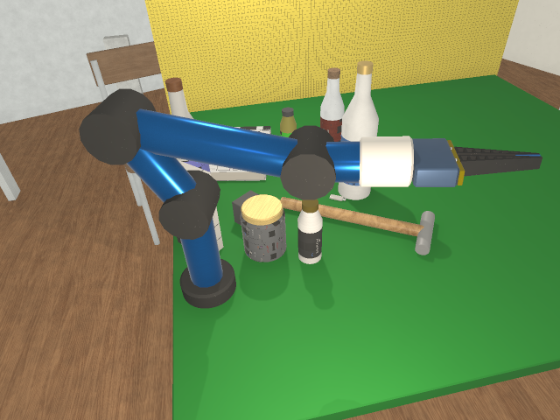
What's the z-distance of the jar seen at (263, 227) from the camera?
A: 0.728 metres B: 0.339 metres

A

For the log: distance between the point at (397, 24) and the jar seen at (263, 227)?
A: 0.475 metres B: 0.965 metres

B

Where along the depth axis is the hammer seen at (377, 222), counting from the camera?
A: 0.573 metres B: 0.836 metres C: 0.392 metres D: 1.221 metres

B

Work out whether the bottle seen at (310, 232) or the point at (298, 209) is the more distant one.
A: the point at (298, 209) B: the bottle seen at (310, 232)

A

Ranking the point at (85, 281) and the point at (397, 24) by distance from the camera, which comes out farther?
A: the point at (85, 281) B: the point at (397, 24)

A

